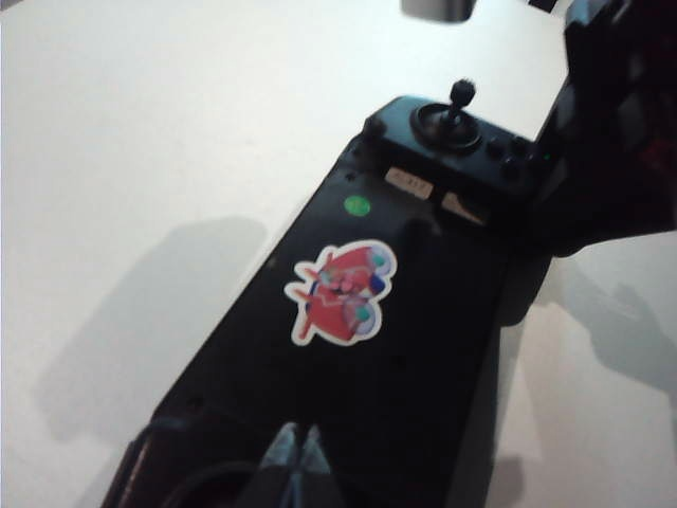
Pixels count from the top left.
Does the TCP fall short of the red-white sticker at 342,290 after 10 centimeters along its heading? (yes/no)
No.
L/R offset to the red-white sticker at 342,290 from the tips?
Right by 0.7 centimeters.
